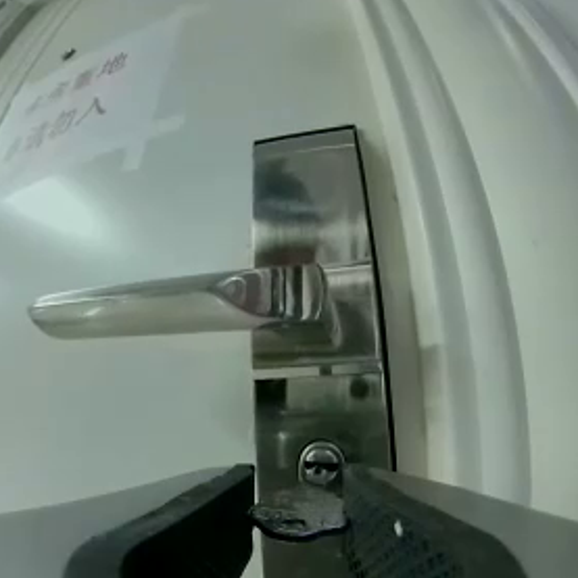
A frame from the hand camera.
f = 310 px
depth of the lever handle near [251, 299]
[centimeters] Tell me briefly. The distance between the lens and the lever handle near [251, 299] is 10.1 cm.
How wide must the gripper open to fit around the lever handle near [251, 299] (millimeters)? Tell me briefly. The width of the lever handle near [251, 299] is 20 mm.
